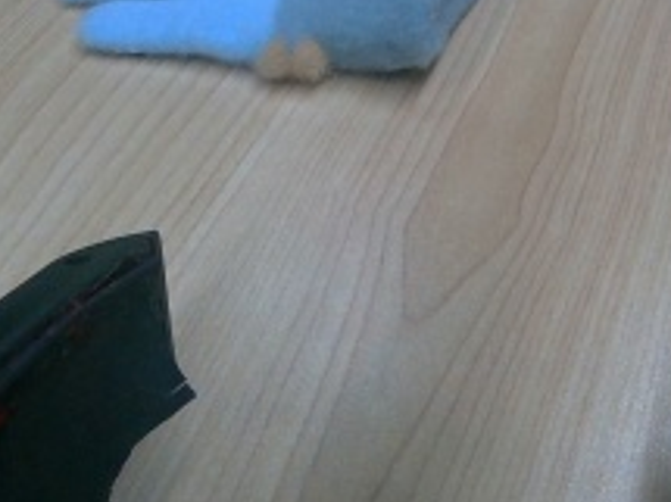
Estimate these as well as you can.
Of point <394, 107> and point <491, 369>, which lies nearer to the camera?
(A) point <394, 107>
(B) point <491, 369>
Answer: B
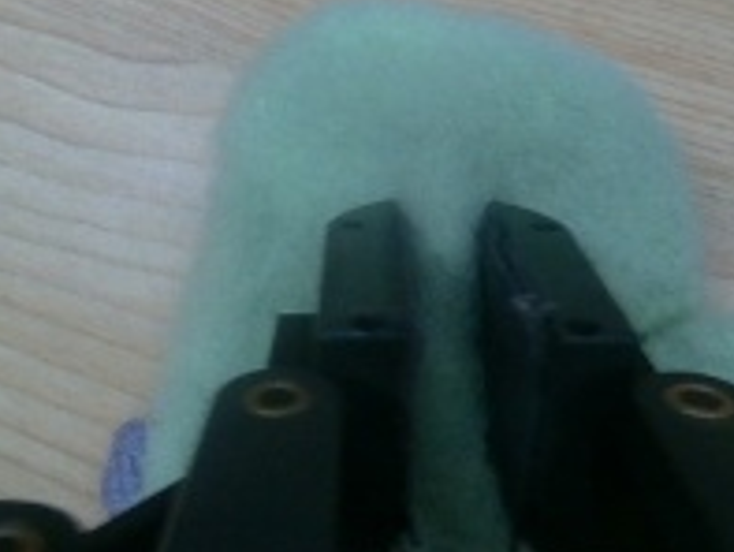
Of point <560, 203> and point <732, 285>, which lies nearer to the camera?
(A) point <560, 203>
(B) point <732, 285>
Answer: A
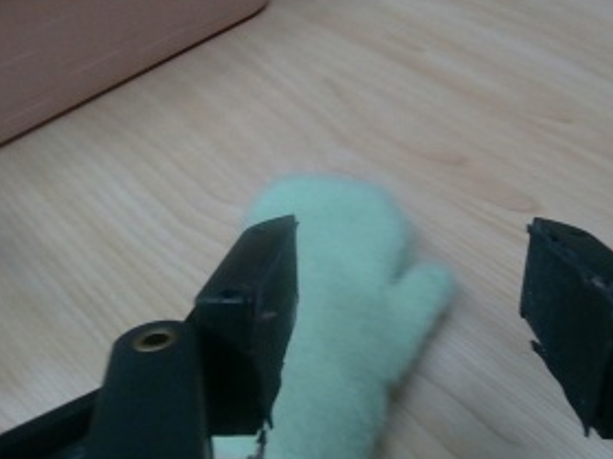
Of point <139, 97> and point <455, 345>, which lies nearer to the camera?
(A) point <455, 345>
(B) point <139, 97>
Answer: A
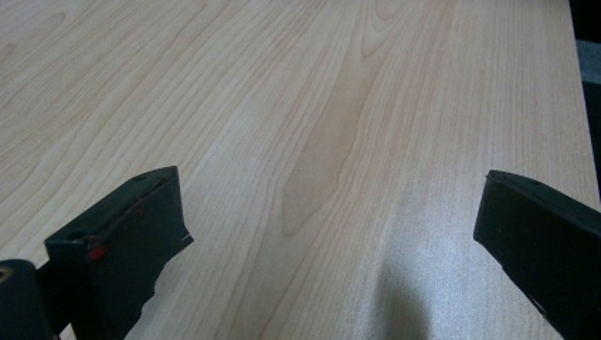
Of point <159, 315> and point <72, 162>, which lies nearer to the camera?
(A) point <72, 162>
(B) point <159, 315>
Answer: B
